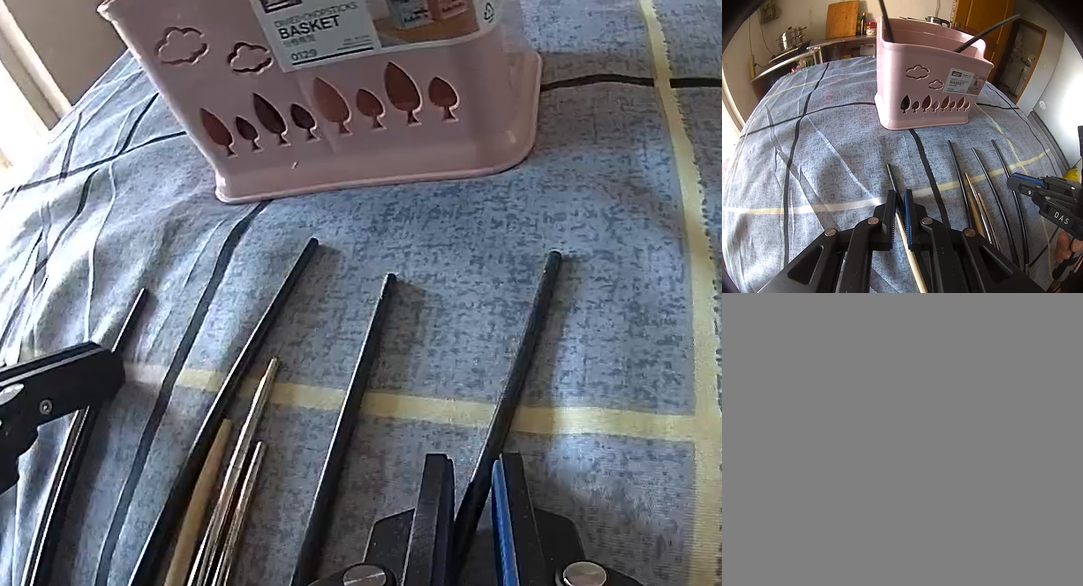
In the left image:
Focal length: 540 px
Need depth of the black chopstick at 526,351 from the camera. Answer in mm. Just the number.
139
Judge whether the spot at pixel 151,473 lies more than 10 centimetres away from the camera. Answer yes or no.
yes
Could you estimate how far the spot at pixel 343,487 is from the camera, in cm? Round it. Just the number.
14
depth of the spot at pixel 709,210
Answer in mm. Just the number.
142
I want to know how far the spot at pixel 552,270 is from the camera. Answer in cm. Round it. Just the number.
15
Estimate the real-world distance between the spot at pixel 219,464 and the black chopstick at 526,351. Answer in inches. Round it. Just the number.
4
